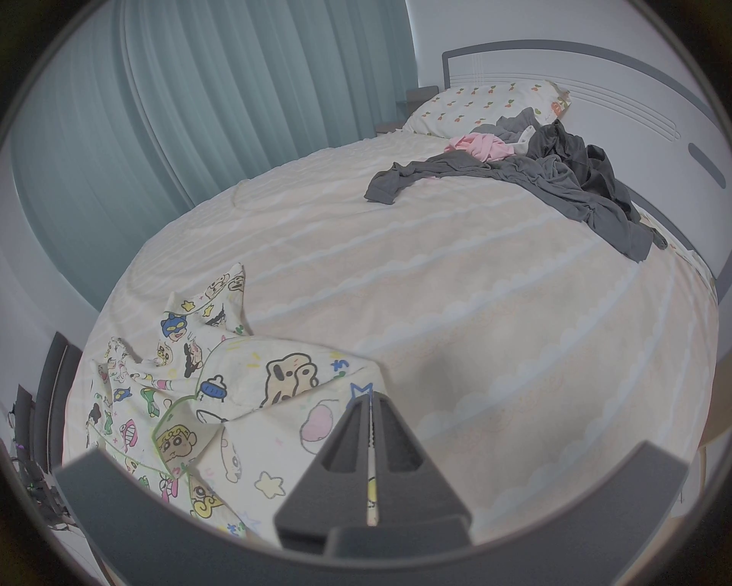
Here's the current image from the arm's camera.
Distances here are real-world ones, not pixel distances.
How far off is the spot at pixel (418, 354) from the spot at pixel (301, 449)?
The distance separating the spot at pixel (301, 449) and the spot at pixel (418, 354) is roughly 115 millimeters.
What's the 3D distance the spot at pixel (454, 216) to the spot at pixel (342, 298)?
The spot at pixel (454, 216) and the spot at pixel (342, 298) sit about 207 millimeters from each other.
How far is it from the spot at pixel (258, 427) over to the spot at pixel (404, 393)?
The spot at pixel (404, 393) lies at a distance from the spot at pixel (258, 427) of about 119 millimeters.
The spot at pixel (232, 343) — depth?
From the lens, the spot at pixel (232, 343) is about 133 millimeters away.
